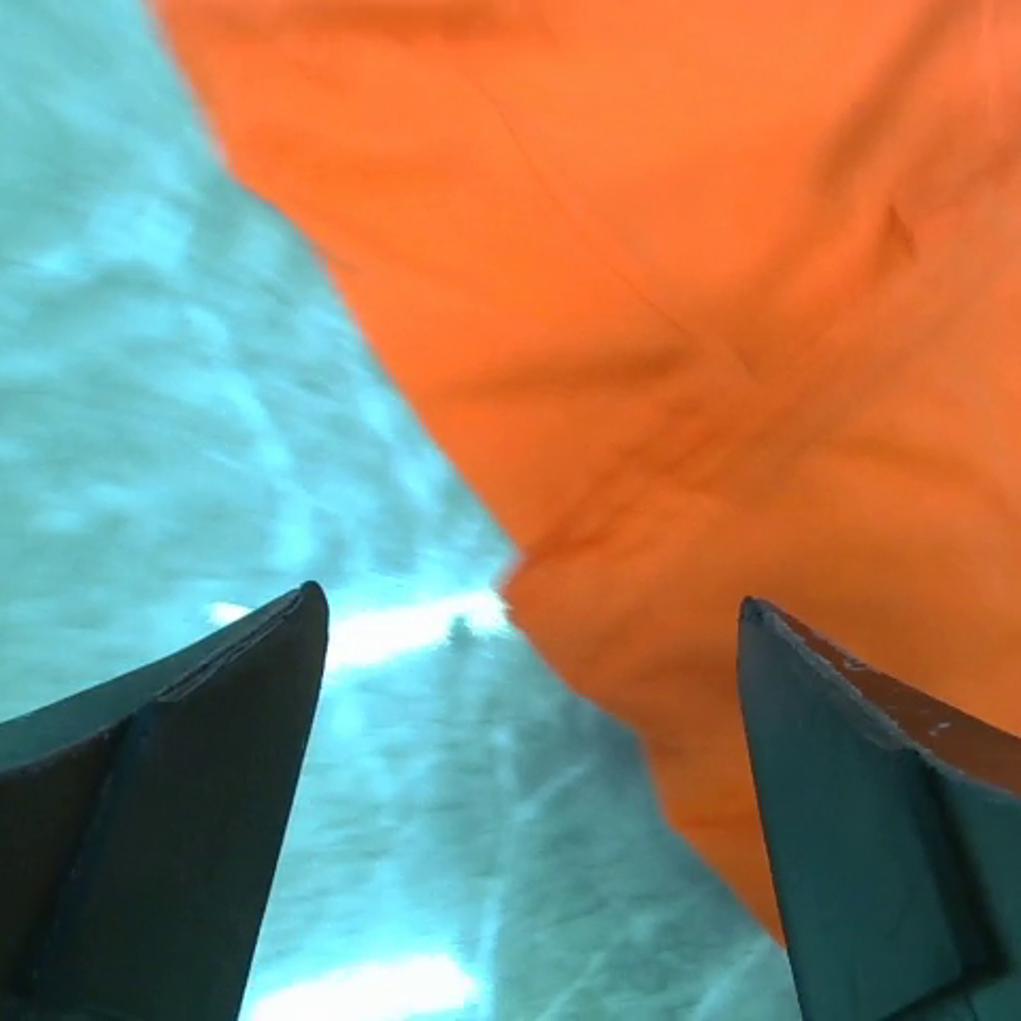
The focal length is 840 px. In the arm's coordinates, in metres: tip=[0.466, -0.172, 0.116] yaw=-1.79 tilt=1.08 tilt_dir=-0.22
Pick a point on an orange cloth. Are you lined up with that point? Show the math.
Orange cloth: pixel (828, 309)
Spot straight below the gripper: (544, 642)
Gap right in the image ≈ 0.080 m
Gap up in the image ≈ 0.094 m
Image right, in the arm's axes = (cos(yaw), sin(yaw)) = (cos(-1.79), sin(-1.79)) = (-0.217, -0.976)
Image up, in the arm's axes = (-sin(yaw), cos(yaw)) = (0.976, -0.217)
Move = gap right · image right + gap up · image up = 0.080 · (-0.217, -0.976) + 0.094 · (0.976, -0.217) = (0.074, -0.098) m
New position = tip + move = (0.466, -0.172) + (0.074, -0.098) = (0.540, -0.270) m
Distance to move = √(0.074² + (-0.098)²) = 0.123 m
Lined up (within 0.02 m)? 0.123 ≥ 0.02, so no
